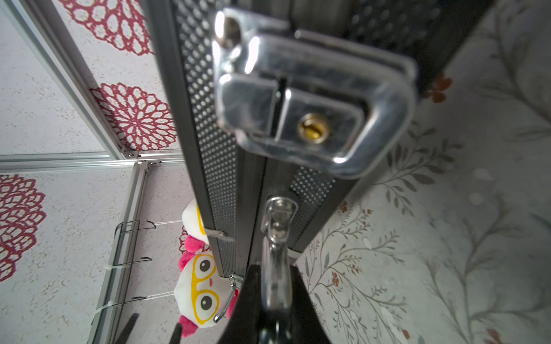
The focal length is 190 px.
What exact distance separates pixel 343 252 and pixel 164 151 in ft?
1.862

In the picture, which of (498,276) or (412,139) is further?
(412,139)

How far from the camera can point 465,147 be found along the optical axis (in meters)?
0.100

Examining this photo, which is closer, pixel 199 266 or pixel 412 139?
pixel 412 139

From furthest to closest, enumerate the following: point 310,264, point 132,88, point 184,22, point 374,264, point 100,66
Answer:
1. point 132,88
2. point 100,66
3. point 310,264
4. point 374,264
5. point 184,22

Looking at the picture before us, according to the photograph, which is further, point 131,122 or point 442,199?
point 131,122

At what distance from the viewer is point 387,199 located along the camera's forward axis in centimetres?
15.1

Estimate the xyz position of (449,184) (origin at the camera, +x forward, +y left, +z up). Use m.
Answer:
(0.108, -0.099, -0.008)

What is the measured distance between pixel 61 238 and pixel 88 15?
1.460ft

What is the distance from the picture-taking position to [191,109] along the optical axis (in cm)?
6.5

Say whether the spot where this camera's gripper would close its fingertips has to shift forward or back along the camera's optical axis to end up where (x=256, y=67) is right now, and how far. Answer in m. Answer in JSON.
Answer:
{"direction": "back", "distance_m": 0.046}

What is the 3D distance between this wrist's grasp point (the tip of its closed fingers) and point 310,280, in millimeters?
250

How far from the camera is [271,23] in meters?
0.046

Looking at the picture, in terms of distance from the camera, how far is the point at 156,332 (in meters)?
0.387

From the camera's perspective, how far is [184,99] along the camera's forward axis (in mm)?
62

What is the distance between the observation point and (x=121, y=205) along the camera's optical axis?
50.7 cm

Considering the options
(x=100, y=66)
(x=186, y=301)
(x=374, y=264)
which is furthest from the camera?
(x=100, y=66)

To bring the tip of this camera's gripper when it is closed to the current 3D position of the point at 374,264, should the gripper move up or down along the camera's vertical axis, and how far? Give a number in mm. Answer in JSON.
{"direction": "down", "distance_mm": 28}

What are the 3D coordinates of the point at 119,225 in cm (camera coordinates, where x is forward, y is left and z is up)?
(44.9, 35.9, -12.5)

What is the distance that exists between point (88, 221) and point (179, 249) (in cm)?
23.0

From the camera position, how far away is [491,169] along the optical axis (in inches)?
3.56

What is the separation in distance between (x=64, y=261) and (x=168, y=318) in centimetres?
26.0

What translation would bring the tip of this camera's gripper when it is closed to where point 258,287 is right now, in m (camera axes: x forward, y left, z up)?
(-0.024, 0.006, 0.010)

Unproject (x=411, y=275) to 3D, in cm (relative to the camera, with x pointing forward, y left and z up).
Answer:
(13.5, -9.7, -7.0)

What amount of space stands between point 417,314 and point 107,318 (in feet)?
1.633

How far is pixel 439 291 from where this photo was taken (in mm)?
117

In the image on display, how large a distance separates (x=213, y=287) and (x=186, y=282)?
0.178 feet
